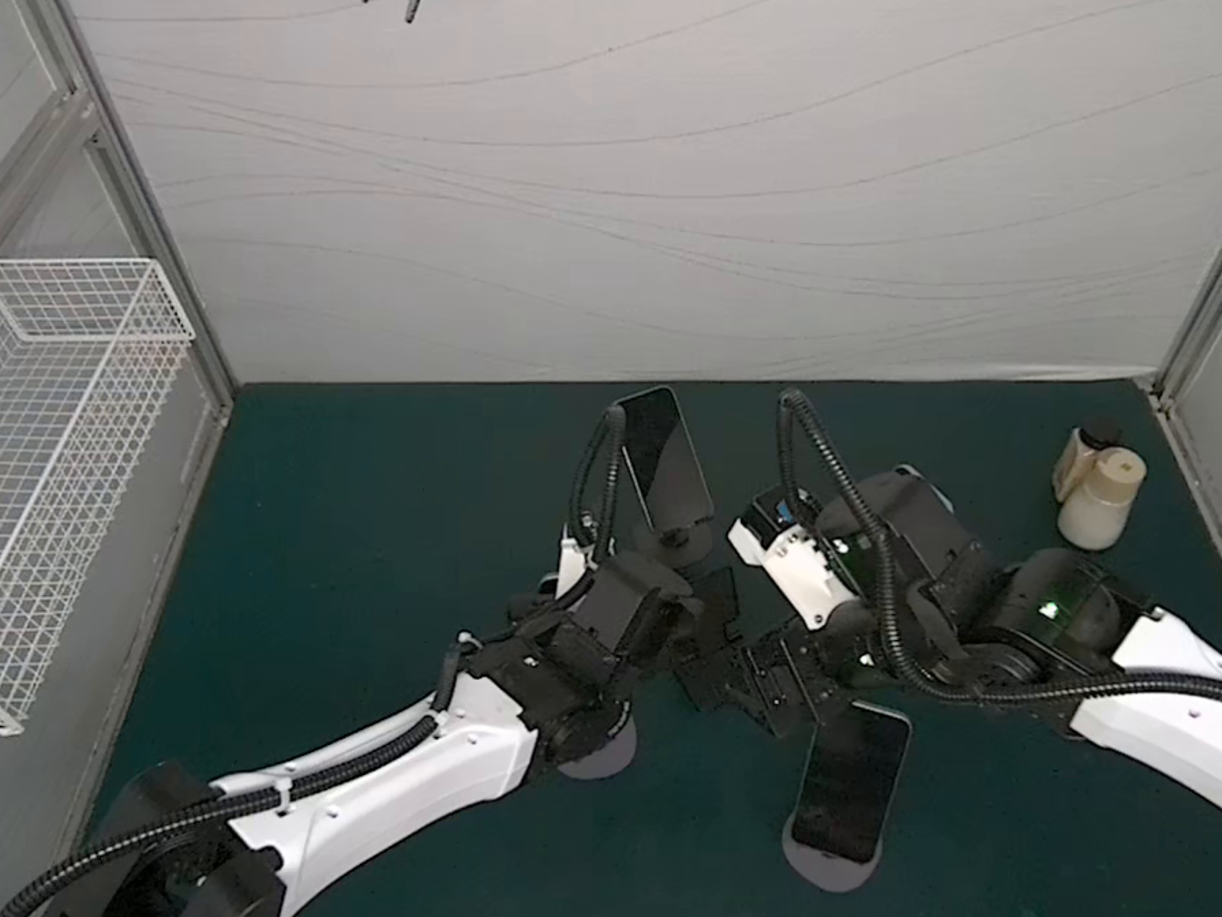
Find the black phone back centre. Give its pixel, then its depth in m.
(652, 426), 1.022 m
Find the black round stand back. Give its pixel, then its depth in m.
(664, 547), 1.093 m
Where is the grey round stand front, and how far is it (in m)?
(840, 874), 0.854 m
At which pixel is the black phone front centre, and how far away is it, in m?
(870, 747), 0.745 m
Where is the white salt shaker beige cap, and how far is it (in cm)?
(1095, 517), 106.3 cm
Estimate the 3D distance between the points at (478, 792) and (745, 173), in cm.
72.0
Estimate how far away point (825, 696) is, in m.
0.640
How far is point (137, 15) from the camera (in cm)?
91.5
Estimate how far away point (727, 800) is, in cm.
91.5
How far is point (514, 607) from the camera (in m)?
0.790
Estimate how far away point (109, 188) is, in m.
1.022
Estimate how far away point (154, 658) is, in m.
1.001
